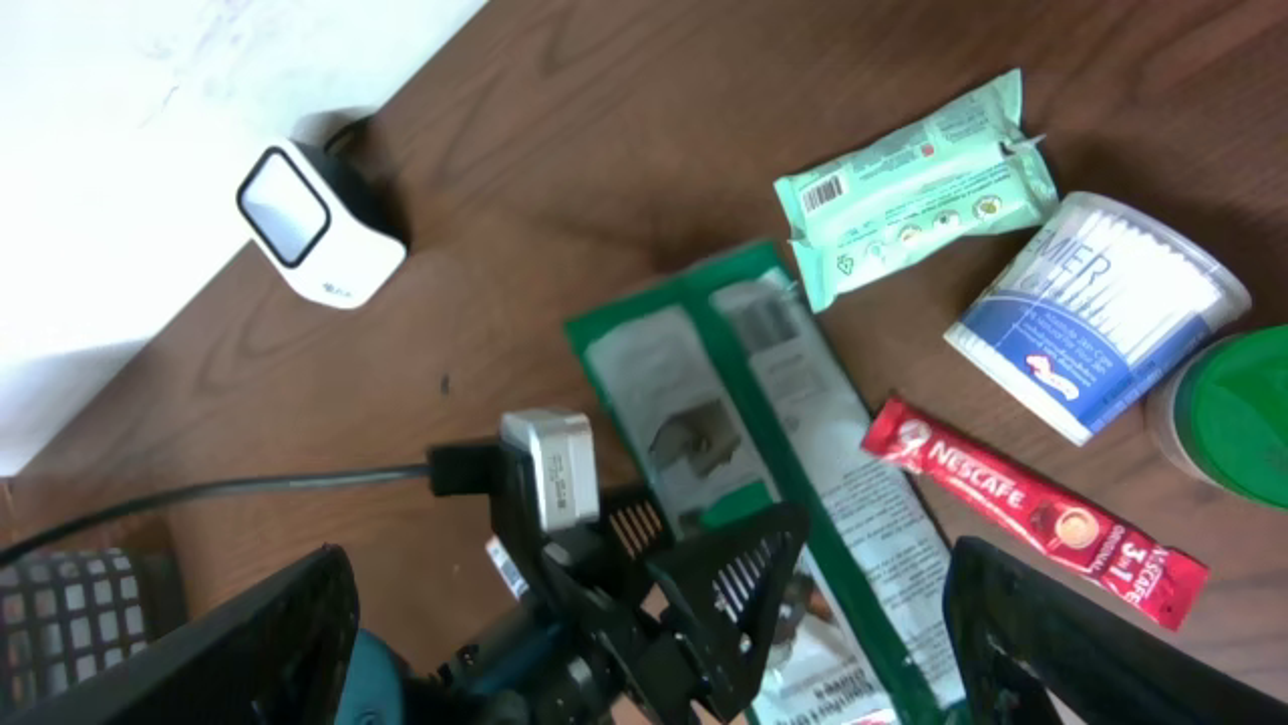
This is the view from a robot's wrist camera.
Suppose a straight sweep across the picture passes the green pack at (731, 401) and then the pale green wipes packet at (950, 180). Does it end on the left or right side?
right
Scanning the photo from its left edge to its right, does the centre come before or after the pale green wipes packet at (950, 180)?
before
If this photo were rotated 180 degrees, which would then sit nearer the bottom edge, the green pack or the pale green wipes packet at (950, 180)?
the pale green wipes packet
